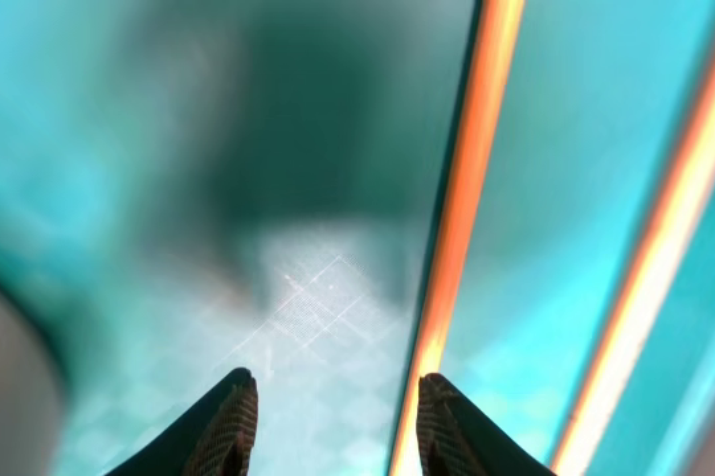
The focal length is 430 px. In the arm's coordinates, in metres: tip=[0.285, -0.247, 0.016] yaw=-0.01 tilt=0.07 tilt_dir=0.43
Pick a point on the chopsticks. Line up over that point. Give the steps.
Chopsticks: pixel (457, 198)
Going straight down, the gripper lands at: (330, 325)
Offset right in the picture ≈ 0.030 m
Offset up in the picture ≈ 0.037 m
Picture right, in the arm's axes = (cos(yaw), sin(yaw)) = (cos(-0.01), sin(-0.01)) = (1.000, -0.010)
Picture up, in the arm's axes = (-sin(yaw), cos(yaw)) = (0.010, 1.000)
Move = offset right * picture right + offset up * picture up = 0.030 * (1.000, -0.010) + 0.037 * (0.010, 1.000) = (0.030, 0.037) m
Goal = tip + move = (0.285, -0.247) + (0.030, 0.037) = (0.315, -0.210) m
Distance to move = sqrt(0.030^2 + 0.037^2) = 0.048 m
Lined up before the move (within 0.02 m)? 0.048 >= 0.02, so no
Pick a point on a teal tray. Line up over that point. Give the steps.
Teal tray: pixel (114, 132)
Going straight down, the gripper lands at: (330, 325)
Offset right in the picture ≈ -0.048 m
Offset up in the picture ≈ 0.052 m
Picture right, in the arm's axes = (cos(yaw), sin(yaw)) = (cos(-0.01), sin(-0.01)) = (1.000, -0.010)
Picture up, in the arm's axes = (-sin(yaw), cos(yaw)) = (0.010, 1.000)
Move = offset right * picture right + offset up * picture up = -0.048 * (1.000, -0.010) + 0.052 * (0.010, 1.000) = (-0.047, 0.052) m
Goal = tip + move = (0.285, -0.247) + (-0.047, 0.052) = (0.238, -0.195) m
Distance to move = sqrt((-0.047)^2 + 0.052^2) = 0.070 m
Lined up before the move (within 0.02 m)? 0.070 >= 0.02, so no
